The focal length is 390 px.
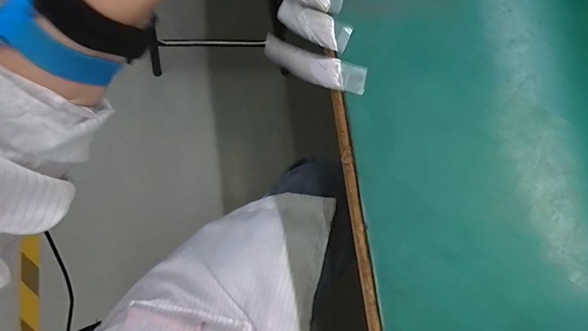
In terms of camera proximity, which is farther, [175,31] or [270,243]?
[175,31]

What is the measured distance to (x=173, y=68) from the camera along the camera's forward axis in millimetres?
989

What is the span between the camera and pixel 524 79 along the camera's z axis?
1.331 feet

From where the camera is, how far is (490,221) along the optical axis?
1.453ft

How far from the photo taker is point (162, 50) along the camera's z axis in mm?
908

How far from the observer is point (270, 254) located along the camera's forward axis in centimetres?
42.2

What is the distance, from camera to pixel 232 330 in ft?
1.230

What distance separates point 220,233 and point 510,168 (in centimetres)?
32.9

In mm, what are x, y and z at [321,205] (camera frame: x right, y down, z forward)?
(31, 46, 450)

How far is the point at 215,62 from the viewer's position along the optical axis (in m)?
1.027

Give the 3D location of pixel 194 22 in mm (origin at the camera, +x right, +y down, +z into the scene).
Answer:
(-274, -394, 1046)

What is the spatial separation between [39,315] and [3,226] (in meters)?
0.838

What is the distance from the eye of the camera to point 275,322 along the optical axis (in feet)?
1.310

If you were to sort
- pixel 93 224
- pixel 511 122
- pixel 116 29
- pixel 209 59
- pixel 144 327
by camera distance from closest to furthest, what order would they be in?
pixel 116 29
pixel 144 327
pixel 511 122
pixel 93 224
pixel 209 59

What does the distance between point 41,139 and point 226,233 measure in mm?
258

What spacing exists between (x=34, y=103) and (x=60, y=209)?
0.239 feet

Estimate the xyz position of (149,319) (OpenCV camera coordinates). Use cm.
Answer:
(-14.6, 15.5, 38.1)

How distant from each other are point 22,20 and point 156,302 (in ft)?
0.973

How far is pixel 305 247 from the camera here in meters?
0.421

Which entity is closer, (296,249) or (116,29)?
(116,29)

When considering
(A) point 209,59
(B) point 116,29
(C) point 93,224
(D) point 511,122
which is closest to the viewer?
(B) point 116,29

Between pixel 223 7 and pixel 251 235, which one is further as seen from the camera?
pixel 223 7
